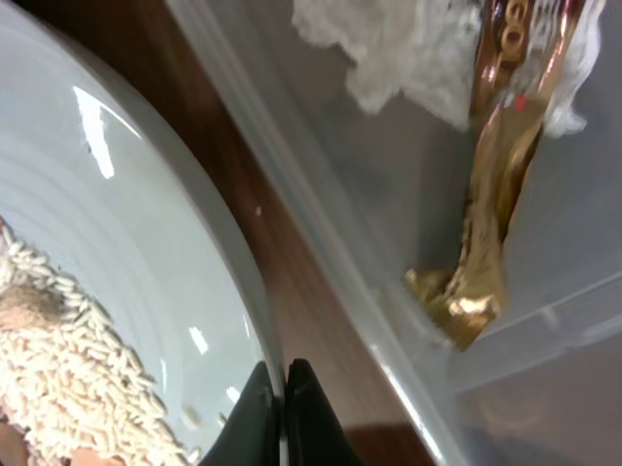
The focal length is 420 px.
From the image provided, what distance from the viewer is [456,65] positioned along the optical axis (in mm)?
168

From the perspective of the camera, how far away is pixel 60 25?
0.179m

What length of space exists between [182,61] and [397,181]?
0.362 ft

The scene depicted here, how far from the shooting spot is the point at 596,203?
0.644ft

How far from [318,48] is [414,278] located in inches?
4.32

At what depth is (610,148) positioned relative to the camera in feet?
0.624

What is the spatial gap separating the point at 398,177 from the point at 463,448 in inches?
6.07

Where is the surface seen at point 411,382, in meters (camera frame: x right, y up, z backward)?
(0.052, -0.078, -0.223)

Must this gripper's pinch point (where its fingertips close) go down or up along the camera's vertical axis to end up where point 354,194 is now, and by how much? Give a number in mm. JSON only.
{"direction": "up", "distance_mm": 51}

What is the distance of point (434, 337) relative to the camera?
213 millimetres

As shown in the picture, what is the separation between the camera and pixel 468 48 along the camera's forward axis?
16.6 centimetres

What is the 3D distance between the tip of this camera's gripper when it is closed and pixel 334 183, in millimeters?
116

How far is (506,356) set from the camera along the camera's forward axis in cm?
21.7

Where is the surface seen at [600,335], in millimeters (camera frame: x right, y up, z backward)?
(144, -51, -216)

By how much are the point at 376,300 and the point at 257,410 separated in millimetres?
147

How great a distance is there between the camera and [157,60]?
183 millimetres

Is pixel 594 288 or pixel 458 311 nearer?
pixel 458 311

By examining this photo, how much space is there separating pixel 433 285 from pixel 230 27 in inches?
5.63

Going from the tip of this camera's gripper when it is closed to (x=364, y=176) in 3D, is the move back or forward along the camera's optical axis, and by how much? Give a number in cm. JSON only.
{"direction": "forward", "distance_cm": 9.9}

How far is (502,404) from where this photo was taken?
22.6cm

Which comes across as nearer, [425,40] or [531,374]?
[425,40]

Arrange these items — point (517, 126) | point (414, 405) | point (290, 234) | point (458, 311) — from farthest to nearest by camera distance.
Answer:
point (414, 405) → point (290, 234) → point (458, 311) → point (517, 126)

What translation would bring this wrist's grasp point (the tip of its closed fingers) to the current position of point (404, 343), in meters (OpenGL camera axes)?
(0.054, -0.022, -0.121)

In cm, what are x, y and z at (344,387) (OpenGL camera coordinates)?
(1.7, -8.2, -22.4)

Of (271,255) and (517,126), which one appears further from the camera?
(271,255)

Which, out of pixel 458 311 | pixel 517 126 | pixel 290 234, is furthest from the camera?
pixel 290 234

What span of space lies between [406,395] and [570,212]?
0.120 meters
